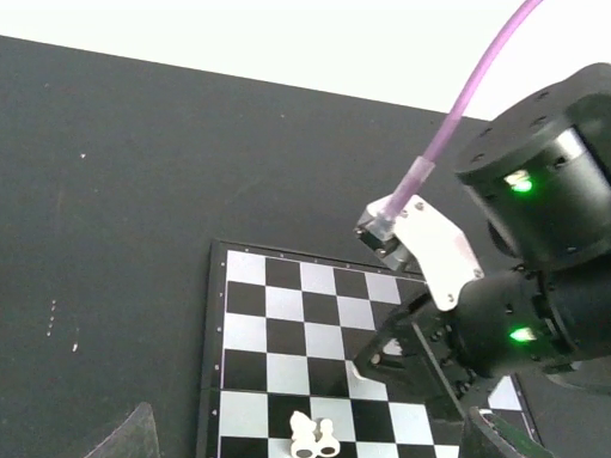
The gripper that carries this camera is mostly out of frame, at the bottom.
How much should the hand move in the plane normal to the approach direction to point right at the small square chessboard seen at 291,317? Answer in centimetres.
The gripper should go 1.8 cm left and 12.2 cm down.
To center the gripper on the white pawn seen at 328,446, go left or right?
The white pawn seen at 328,446? right.
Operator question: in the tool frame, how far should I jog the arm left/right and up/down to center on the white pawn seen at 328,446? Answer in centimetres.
Aligning the claw with the white pawn seen at 328,446 in the gripper's frame takes 1.0 cm right and 16.2 cm down.
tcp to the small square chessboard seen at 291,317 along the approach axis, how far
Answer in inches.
Looks like 10.0 in.
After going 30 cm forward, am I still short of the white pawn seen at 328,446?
No
